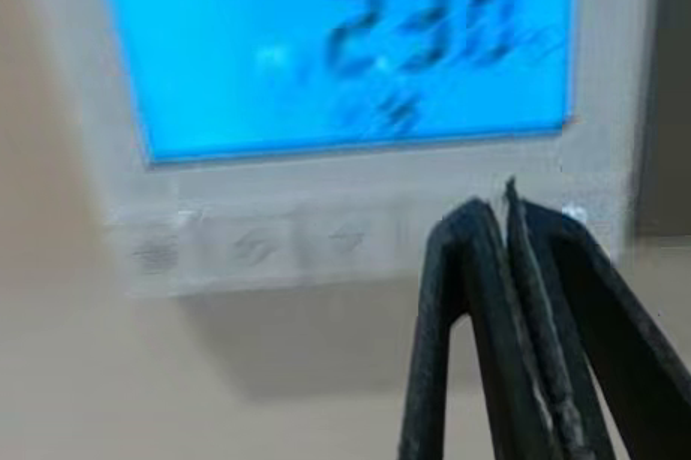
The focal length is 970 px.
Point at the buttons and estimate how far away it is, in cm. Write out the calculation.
Location: (251, 247)
Edges: (206, 253), (294, 247)
Apparent size = sqrt((294 - 206)^2 + (253 - 247)^2) = 88 px
Actual size: about 1.4 cm
Distance = focal length * actual size / apparent size = 970 * 1.4 / 88 = 15.4 cm
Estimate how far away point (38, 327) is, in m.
0.19
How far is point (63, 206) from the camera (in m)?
0.17
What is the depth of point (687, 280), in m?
0.18
